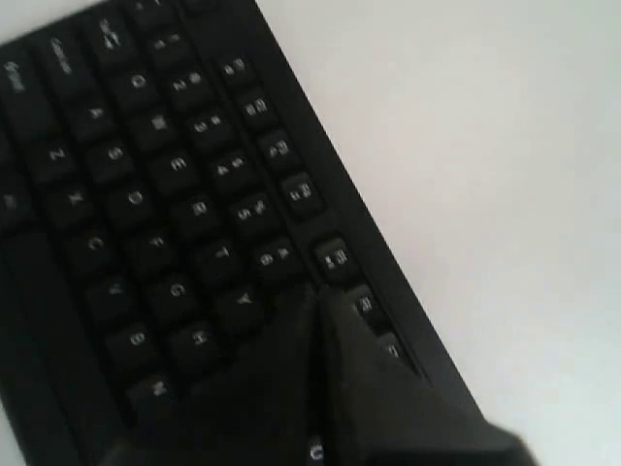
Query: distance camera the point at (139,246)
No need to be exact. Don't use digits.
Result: seventeen centimetres
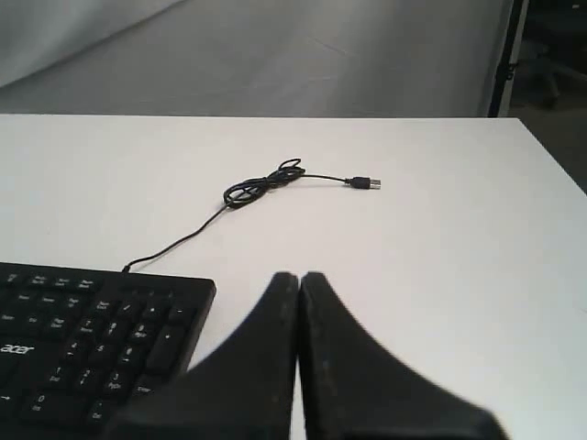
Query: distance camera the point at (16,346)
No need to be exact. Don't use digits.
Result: twenty-nine centimetres
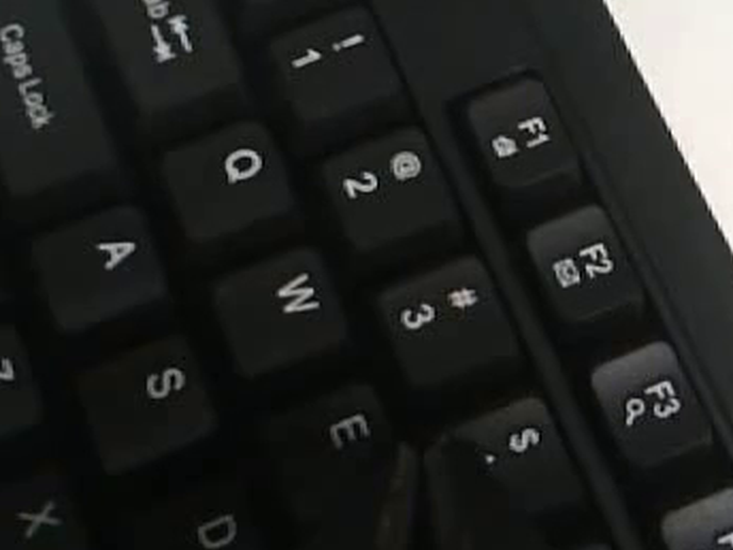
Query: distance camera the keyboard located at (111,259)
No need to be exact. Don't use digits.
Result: thirteen centimetres
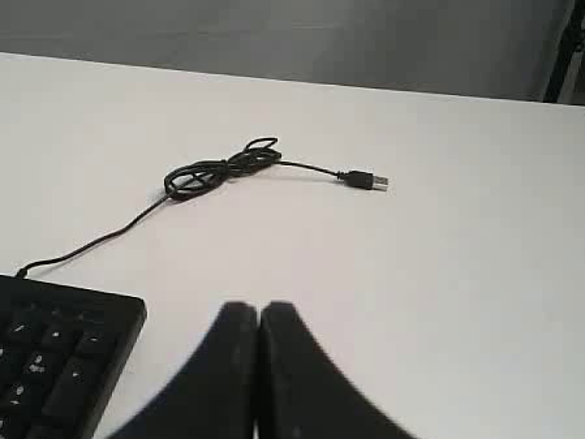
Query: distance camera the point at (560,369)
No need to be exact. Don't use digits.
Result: thirty-five centimetres
